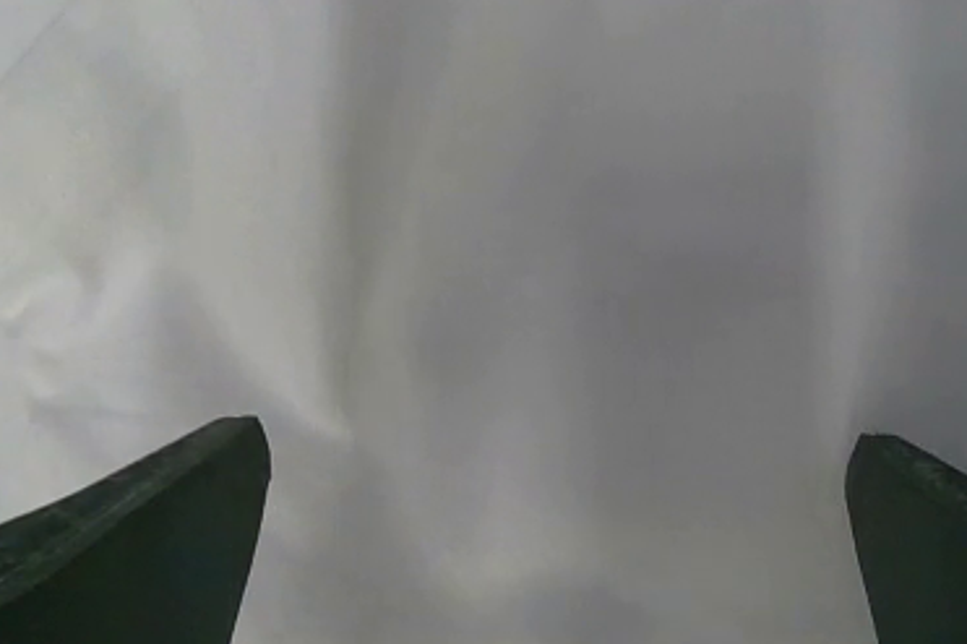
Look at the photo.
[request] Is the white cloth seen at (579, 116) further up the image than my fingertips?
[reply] yes
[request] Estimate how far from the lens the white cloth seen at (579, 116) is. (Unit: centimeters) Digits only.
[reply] 15.8
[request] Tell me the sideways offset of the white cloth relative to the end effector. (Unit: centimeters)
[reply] 0.4 right
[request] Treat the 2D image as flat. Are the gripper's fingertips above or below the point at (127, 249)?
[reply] below
